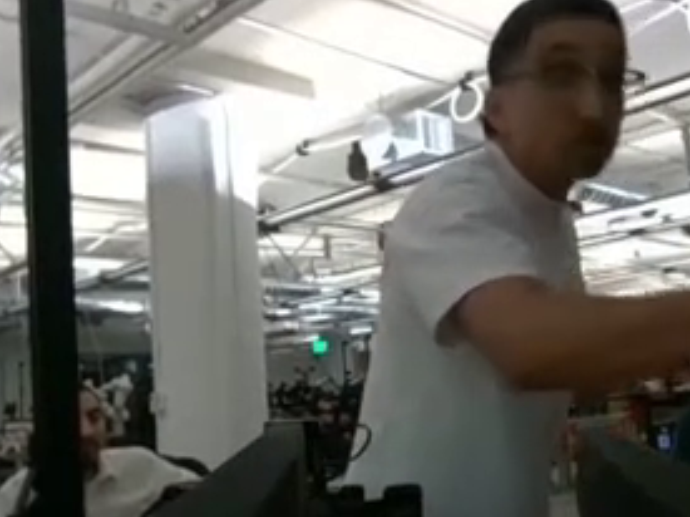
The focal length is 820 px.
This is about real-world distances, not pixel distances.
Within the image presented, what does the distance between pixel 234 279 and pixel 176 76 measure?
101.0 centimetres

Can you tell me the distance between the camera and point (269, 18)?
3.55 metres

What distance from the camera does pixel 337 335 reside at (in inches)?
194.64

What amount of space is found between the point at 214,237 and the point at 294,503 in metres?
3.49

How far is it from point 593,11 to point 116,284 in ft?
13.35

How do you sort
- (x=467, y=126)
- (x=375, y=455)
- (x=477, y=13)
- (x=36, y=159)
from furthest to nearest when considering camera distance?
(x=467, y=126) > (x=477, y=13) > (x=375, y=455) > (x=36, y=159)

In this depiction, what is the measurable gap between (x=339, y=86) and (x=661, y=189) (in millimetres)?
2133

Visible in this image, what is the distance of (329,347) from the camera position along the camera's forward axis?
491.7 cm

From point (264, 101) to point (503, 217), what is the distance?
128.51 inches

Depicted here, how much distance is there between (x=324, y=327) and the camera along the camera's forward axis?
4952 millimetres

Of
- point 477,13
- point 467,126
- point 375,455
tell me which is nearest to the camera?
point 375,455

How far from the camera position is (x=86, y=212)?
4699mm

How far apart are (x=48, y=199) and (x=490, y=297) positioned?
1.396ft

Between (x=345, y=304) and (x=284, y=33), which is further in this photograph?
(x=345, y=304)

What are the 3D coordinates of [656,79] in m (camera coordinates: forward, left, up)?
(4.103, -1.567, 0.898)

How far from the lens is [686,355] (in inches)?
26.64

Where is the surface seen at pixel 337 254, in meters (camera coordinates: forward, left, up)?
(5.158, 0.044, 0.016)

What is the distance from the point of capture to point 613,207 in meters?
4.95

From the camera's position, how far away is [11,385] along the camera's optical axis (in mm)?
4730

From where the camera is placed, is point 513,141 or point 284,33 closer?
point 513,141

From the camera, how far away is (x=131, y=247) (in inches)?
185.44

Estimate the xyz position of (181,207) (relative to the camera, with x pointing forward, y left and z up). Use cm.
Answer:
(361.9, 71.3, 22.0)

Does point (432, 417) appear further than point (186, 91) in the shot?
No
